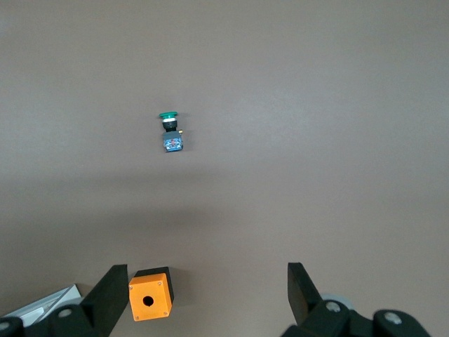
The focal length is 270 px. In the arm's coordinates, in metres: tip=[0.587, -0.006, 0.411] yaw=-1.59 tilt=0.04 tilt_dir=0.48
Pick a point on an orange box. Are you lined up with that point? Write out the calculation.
Orange box: pixel (150, 286)
Going straight down, the gripper lands at: (223, 181)
Offset right in the image ≈ -0.146 m
Offset up in the image ≈ -0.201 m
Image right, in the arm's axes = (cos(yaw), sin(yaw)) = (cos(-1.59), sin(-1.59)) = (-0.019, -1.000)
Image up, in the arm's axes = (-sin(yaw), cos(yaw)) = (1.000, -0.019)
Move = offset right * image right + offset up * image up = -0.146 * (-0.019, -1.000) + (-0.201) * (1.000, -0.019) = (-0.198, 0.150) m
New position = tip + move = (0.587, -0.006) + (-0.198, 0.150) = (0.389, 0.144) m
Length of the move = sqrt((-0.198)^2 + 0.150^2) = 0.248 m
Lined up (within 0.02 m)? 0.248 >= 0.02, so no
